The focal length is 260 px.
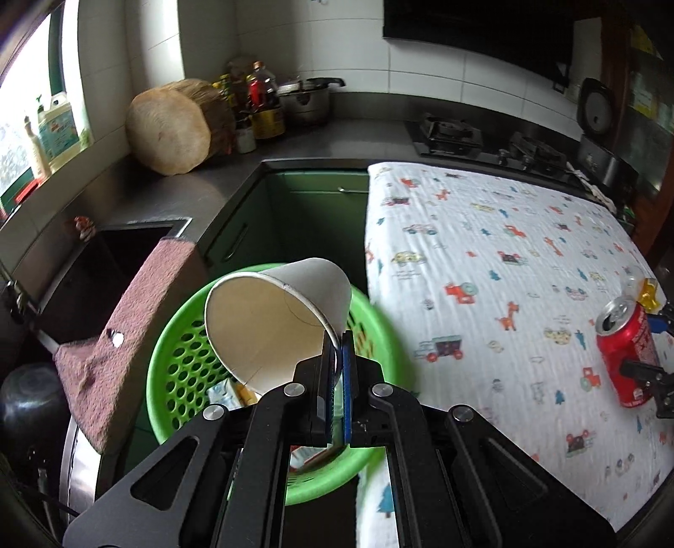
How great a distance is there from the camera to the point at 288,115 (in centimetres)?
81.8

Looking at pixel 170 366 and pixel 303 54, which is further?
pixel 303 54

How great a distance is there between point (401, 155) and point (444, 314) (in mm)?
534

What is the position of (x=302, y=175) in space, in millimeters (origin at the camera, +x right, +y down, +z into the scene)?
(-103, -271, 686)

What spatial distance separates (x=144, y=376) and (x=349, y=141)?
78.6 cm

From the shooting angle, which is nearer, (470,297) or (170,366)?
(170,366)

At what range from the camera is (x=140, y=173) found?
0.666m

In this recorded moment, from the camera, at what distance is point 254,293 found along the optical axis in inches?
6.18

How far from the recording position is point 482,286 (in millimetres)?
303

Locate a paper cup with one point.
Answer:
(276, 325)

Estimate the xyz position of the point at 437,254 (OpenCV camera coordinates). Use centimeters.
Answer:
(13.7, -2.5, 34.7)

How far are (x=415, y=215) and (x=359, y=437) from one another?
39.6 centimetres

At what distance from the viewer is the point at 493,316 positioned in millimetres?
270

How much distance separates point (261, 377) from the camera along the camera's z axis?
149 millimetres

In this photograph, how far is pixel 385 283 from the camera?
32.1cm

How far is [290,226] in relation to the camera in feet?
2.676

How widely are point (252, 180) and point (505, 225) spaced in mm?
588

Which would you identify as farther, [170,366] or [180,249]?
[180,249]
